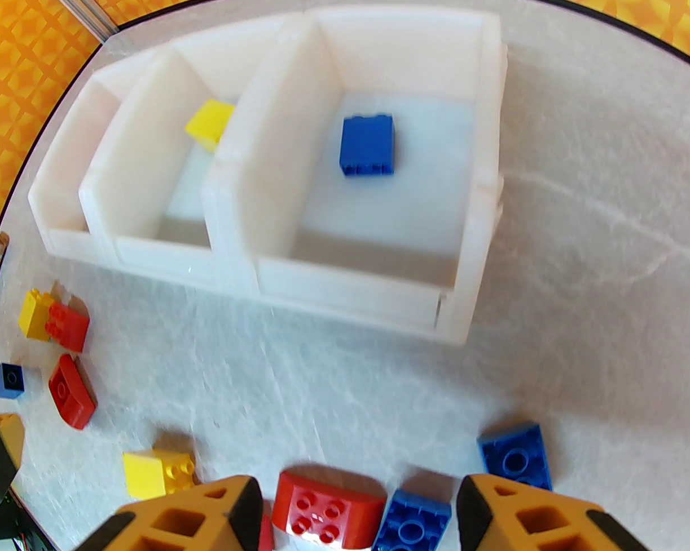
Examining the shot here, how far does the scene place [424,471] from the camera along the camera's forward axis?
0.594ft

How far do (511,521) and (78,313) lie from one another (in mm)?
350

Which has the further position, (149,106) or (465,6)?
(465,6)

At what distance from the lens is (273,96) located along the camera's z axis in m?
0.175

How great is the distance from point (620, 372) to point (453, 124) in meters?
0.189

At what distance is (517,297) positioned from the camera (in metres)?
0.195

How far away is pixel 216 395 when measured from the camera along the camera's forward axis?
22.2 cm

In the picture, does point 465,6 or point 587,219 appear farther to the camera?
point 465,6

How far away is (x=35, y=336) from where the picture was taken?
0.869 feet

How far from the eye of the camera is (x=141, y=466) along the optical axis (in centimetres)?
18.8

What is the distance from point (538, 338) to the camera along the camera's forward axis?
0.186 m

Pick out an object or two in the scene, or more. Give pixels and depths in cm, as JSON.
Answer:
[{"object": "blue brick", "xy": [411, 526], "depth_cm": 15.8}, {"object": "red curved brick", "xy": [324, 510], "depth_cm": 16.6}]

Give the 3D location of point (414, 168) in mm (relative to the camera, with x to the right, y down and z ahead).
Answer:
(44, -67, 228)

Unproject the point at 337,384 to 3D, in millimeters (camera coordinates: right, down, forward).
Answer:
(-4, 61, 206)

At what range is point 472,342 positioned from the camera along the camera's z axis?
0.638ft

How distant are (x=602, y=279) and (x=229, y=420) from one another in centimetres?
24.3

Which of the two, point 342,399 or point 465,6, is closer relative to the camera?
point 342,399

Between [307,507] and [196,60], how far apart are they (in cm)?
31.5
